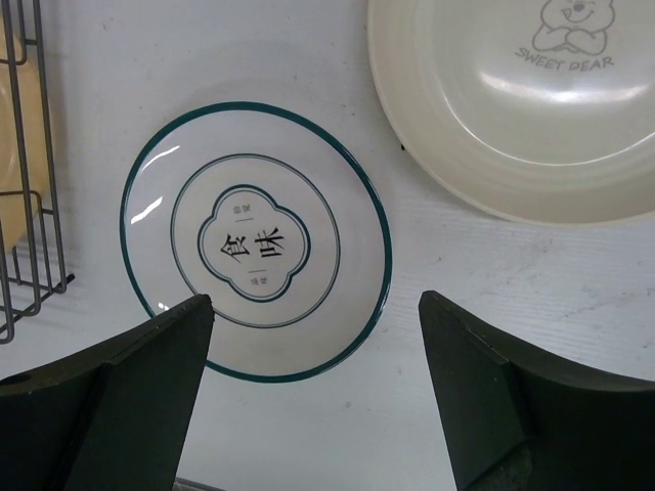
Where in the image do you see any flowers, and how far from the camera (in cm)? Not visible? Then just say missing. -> missing
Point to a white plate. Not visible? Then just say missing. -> (256, 241)
